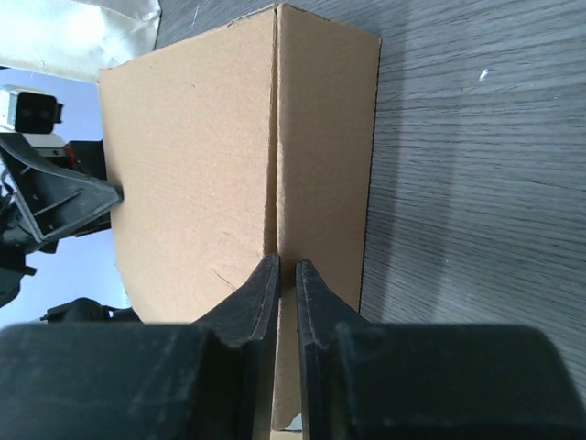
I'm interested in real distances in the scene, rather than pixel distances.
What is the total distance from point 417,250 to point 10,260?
424 mm

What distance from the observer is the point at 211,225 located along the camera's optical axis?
0.607 ft

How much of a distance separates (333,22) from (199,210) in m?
0.11

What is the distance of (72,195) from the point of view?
1.009ft

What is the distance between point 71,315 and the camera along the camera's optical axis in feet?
1.67

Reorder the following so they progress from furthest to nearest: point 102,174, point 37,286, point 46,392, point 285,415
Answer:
point 37,286, point 102,174, point 285,415, point 46,392

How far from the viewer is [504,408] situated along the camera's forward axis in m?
0.03

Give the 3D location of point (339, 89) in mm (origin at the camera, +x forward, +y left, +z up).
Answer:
(152, -19, 55)

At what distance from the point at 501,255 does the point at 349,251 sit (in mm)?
68

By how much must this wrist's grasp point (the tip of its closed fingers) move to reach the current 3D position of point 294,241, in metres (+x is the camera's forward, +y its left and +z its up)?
(0.000, -0.003, 0.009)

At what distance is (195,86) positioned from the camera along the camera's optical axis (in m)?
0.18

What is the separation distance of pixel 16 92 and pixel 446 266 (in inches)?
16.21

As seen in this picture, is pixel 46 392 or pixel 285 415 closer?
pixel 46 392

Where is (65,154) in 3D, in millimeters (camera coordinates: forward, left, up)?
(370, 239, 68)

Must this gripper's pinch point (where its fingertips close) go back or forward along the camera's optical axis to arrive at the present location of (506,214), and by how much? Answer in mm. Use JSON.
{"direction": "back", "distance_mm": 21}

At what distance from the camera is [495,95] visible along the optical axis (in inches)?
5.01

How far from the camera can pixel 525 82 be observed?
11.9 cm

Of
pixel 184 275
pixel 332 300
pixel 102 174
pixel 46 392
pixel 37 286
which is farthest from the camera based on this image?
pixel 37 286

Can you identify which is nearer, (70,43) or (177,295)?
(177,295)

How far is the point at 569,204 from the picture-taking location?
0.11 meters

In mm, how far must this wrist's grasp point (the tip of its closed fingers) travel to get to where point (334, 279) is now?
36

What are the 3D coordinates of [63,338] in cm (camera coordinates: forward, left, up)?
(3.3, 2.2, -1.1)

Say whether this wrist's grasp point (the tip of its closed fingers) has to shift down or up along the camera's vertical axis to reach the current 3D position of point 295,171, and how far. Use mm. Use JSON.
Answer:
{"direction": "up", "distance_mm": 37}

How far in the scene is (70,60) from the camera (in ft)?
1.57

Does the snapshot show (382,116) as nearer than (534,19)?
No

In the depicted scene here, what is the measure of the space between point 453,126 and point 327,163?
5.3cm

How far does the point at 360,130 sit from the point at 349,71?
27 mm
